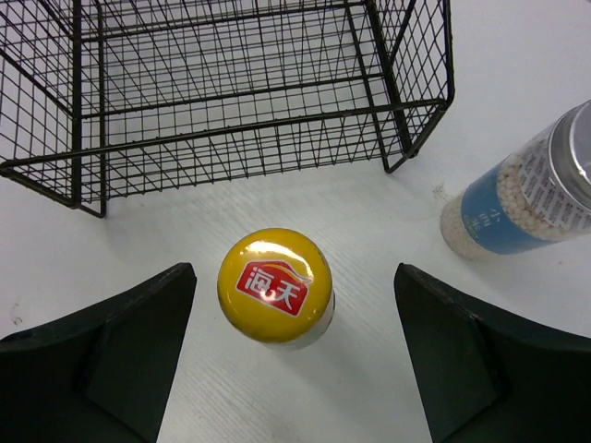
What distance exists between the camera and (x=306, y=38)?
13.30 inches

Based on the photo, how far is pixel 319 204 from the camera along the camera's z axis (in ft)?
0.991

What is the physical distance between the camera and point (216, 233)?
29.6cm

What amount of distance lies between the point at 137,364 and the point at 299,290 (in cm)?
4.9

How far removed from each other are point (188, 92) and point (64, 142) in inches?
4.65

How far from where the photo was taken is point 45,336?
73mm

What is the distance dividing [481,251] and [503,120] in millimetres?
136

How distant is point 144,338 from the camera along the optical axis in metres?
0.103

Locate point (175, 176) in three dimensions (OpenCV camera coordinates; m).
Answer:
(-0.099, -0.037, 0.309)

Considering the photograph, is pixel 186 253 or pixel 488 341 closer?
pixel 488 341

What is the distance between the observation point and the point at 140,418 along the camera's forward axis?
0.331 feet

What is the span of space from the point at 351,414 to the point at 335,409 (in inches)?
0.47

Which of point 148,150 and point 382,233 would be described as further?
point 148,150

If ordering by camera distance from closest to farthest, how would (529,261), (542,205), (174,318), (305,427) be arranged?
(174,318)
(542,205)
(305,427)
(529,261)

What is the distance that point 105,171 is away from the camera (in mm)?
310

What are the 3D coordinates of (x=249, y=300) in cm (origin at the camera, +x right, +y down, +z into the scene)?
(-1.2, 2.2, 9.9)

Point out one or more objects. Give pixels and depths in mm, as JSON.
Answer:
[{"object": "yellow cap", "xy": [274, 285], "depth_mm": 100}]

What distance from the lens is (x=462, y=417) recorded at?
88mm
